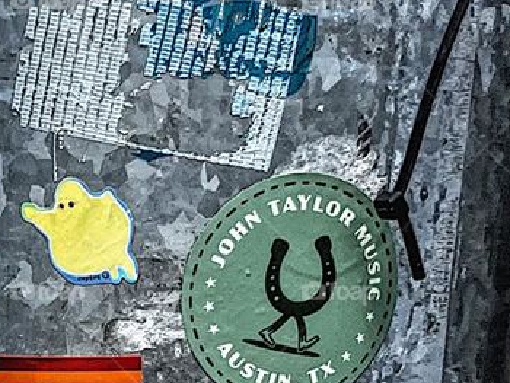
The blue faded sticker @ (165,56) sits 74.8 cm from the camera.
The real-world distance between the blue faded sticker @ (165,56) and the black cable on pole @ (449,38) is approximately 9.8 cm.
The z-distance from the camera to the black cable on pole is 77.3 cm.
